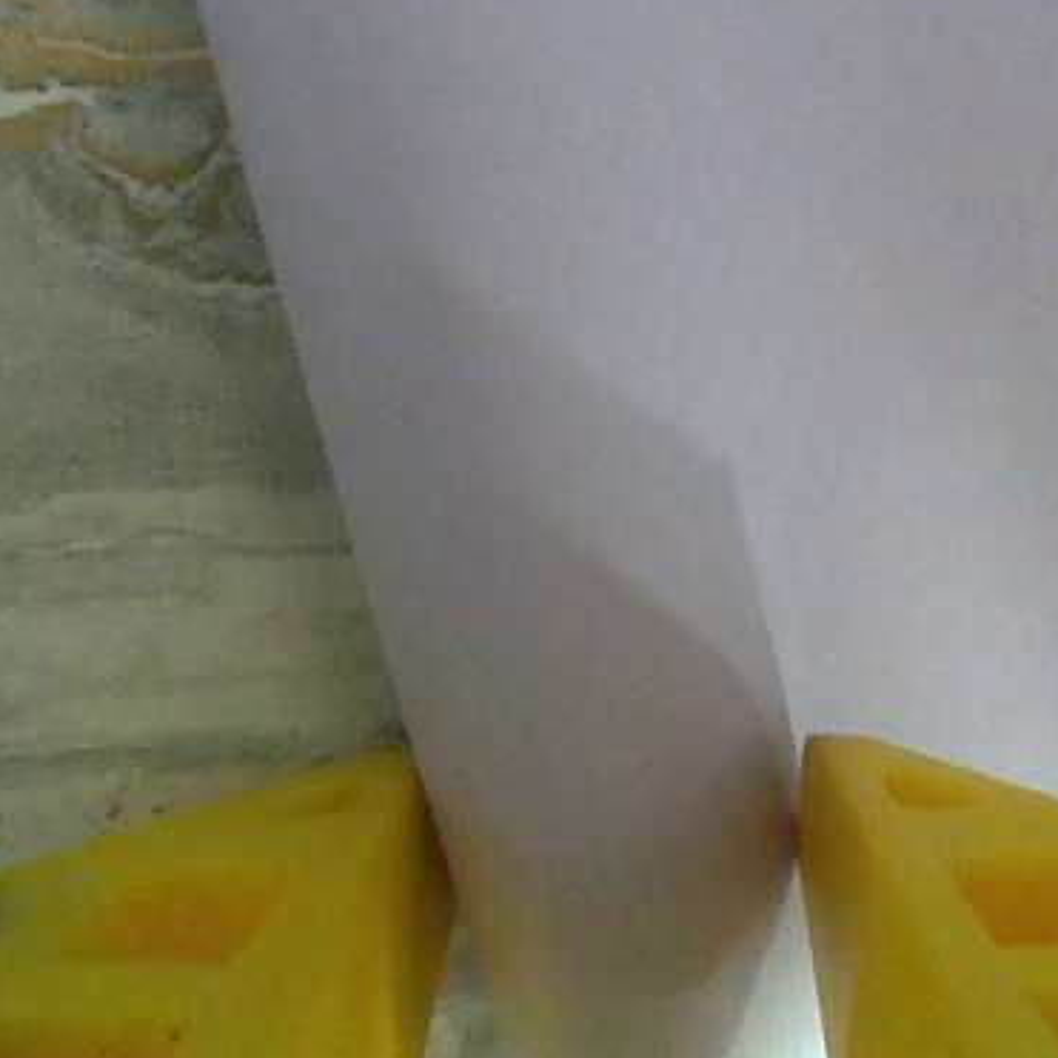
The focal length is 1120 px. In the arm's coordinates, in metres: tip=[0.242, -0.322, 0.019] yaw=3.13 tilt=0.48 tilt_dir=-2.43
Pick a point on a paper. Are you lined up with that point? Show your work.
Paper: pixel (734, 81)
Going straight down, the gripper lands at: (614, 801)
Error right in the image ≈ 0.011 m
Error up in the image ≈ 0.059 m
Image right, in the arm's axes = (cos(yaw), sin(yaw)) = (cos(3.13), sin(3.13)) = (-1.000, 0.012)
Image up, in the arm's axes = (-sin(yaw), cos(yaw)) = (-0.012, -1.000)
Move = error right * image right + error up * image up = 0.011 * (-1.000, 0.012) + 0.059 * (-0.012, -1.000) = (-0.012, -0.059) m
Goal = tip + move = (0.242, -0.322) + (-0.012, -0.059) = (0.230, -0.381) m
Length of the move = sqrt((-0.012)^2 + (-0.059)^2) = 0.060 m
Lined up (within 0.02 m)? 0.060 >= 0.02, so no
